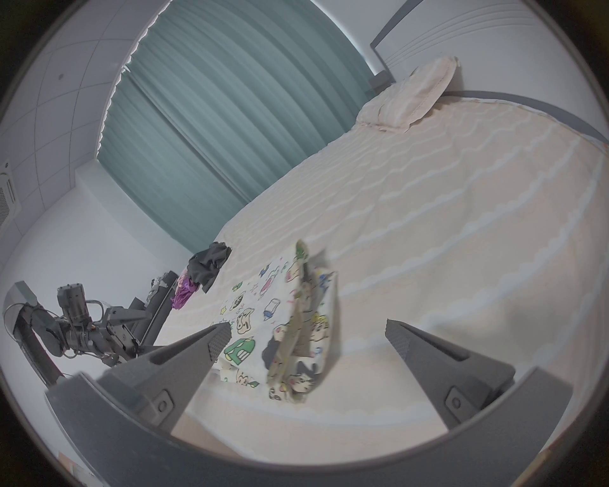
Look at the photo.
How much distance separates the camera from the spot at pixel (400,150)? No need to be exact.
368 mm
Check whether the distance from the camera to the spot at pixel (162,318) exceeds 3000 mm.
No
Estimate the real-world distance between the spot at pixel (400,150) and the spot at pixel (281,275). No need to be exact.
437 mm
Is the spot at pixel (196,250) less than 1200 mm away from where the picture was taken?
No
